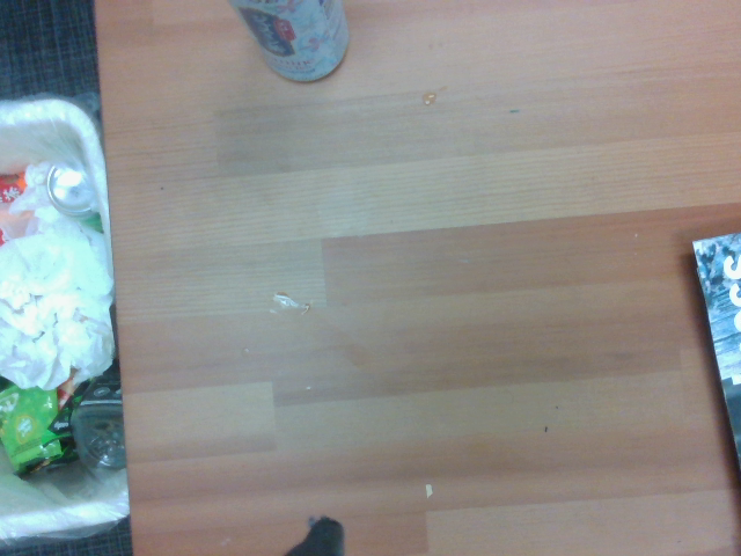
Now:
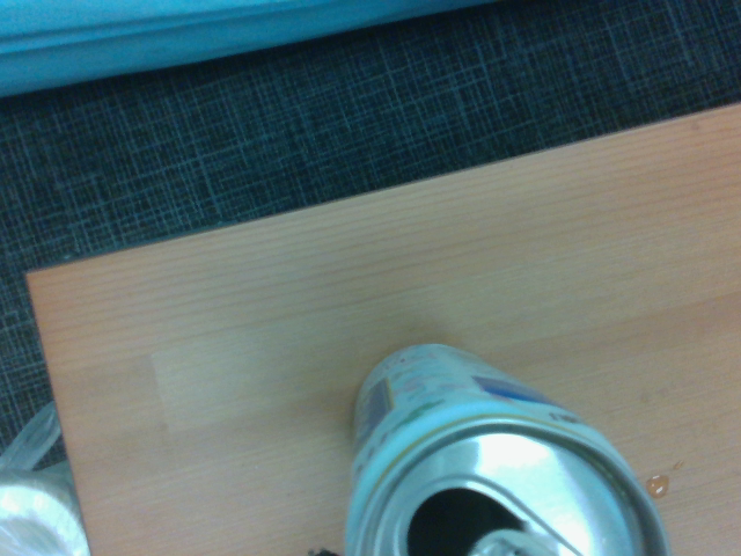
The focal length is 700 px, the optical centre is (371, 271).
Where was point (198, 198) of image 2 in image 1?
hidden
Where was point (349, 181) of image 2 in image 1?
hidden
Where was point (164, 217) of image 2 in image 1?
hidden
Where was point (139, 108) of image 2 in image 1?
out of view
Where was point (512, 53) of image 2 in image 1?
out of view
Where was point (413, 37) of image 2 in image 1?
out of view
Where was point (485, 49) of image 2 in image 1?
out of view
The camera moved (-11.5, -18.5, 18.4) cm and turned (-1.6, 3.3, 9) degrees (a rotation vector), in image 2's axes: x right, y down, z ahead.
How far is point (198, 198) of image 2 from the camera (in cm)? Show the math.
In image 1: hidden, so can't triangulate
Depth by eye ~ 74.0 cm
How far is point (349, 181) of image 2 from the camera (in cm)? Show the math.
In image 1: hidden, so can't triangulate
Depth by eye ~ 74.7 cm
